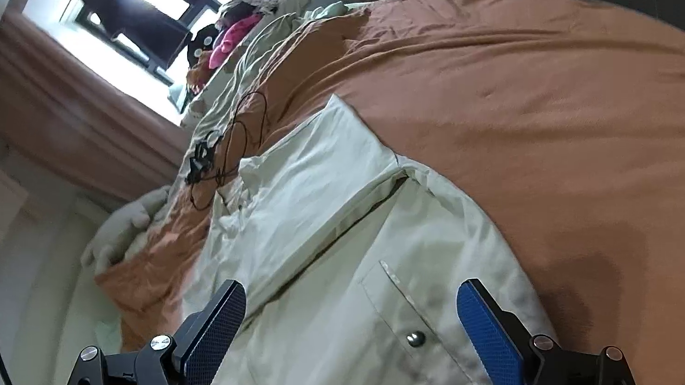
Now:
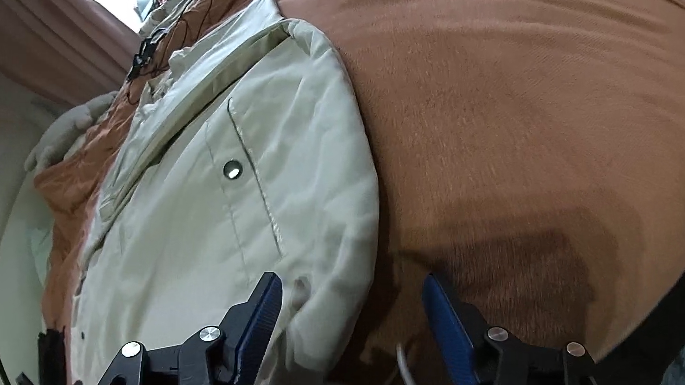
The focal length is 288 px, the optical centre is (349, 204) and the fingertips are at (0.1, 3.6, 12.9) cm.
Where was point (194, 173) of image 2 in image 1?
[375, 344]
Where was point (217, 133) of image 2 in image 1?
[388, 304]
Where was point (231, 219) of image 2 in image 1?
[427, 381]
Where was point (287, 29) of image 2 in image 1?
[414, 176]
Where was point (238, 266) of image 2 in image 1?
out of view
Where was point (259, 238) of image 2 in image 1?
out of view
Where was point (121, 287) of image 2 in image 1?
out of view
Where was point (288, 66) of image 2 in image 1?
[428, 221]
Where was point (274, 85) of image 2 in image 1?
[429, 250]
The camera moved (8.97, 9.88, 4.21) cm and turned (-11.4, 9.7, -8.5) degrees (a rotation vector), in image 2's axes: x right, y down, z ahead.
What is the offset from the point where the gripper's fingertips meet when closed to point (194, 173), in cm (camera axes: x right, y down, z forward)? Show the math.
Match in image 1: (375, 344)
Lens distortion: too large to triangulate
Estimated depth ≈ 21.0 cm
Right of the camera ≈ -12.6 cm
Down from the camera ≈ -2.5 cm
Offset = (right, down, depth) − fingertips = (-12.6, -2.5, 21.0) − (0.1, 3.6, 12.9) = (-12.7, -6.1, 8.1) cm
Is that point where the fingertips would close? no
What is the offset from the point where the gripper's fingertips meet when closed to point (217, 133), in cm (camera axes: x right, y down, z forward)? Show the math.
Match in image 1: (388, 304)
Lens distortion: too large to triangulate
Estimated depth ≈ 21.8 cm
Right of the camera ≈ -11.1 cm
Down from the camera ≈ -6.0 cm
Offset = (right, down, depth) − fingertips = (-11.1, -6.0, 21.8) − (0.1, 3.6, 12.9) = (-11.2, -9.6, 8.9) cm
Is that point where the fingertips would close? no
